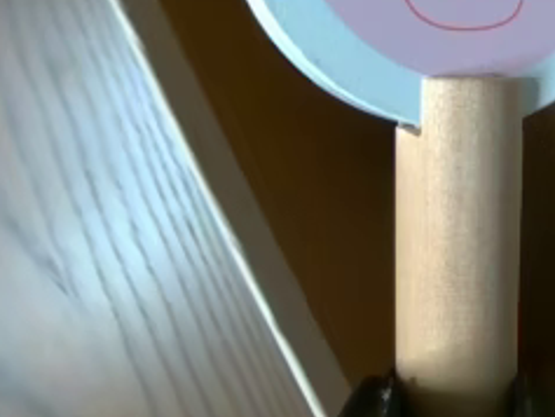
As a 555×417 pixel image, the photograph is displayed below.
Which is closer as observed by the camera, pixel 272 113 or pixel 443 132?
pixel 443 132

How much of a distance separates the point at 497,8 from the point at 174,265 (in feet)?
0.635

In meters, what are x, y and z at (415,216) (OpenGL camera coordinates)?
(0.016, -0.001, -0.085)

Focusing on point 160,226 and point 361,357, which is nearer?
point 361,357

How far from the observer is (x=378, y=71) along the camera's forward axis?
79 millimetres

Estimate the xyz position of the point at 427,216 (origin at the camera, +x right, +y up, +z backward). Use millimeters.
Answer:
(17, -1, -84)

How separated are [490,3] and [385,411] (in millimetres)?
47

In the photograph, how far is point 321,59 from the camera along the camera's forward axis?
0.079 m

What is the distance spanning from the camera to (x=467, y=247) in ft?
0.270

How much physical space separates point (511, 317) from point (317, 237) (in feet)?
0.221

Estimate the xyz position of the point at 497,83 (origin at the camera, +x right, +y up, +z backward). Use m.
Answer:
(0.024, 0.013, -0.078)

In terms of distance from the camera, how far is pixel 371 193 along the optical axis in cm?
18.7

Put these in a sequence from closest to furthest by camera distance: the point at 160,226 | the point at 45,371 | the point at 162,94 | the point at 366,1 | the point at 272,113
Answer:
the point at 366,1
the point at 162,94
the point at 272,113
the point at 160,226
the point at 45,371

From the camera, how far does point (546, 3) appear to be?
7.7 cm

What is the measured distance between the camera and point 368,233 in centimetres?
17.4

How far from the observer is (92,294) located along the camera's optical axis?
27.3 centimetres

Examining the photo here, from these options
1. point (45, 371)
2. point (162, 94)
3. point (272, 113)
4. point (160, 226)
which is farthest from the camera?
point (45, 371)

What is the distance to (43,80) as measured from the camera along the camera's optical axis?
0.265 meters

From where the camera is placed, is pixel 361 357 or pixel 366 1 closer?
pixel 366 1

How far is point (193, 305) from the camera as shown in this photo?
0.259 m

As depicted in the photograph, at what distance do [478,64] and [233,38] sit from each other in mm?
85
